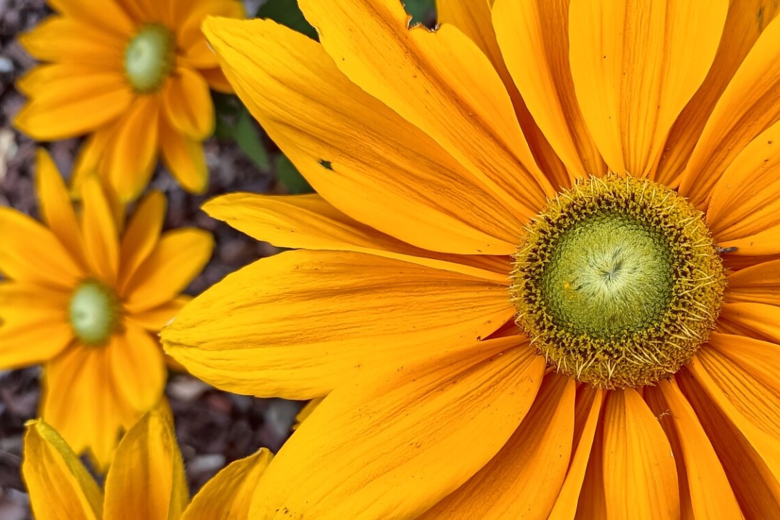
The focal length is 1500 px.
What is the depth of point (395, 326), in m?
0.172
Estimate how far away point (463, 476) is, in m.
0.165
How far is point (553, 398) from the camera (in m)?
0.178
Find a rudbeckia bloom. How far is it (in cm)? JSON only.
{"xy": [634, 278], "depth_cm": 16.8}
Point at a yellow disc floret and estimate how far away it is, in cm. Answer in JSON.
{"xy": [616, 281], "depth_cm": 16.9}
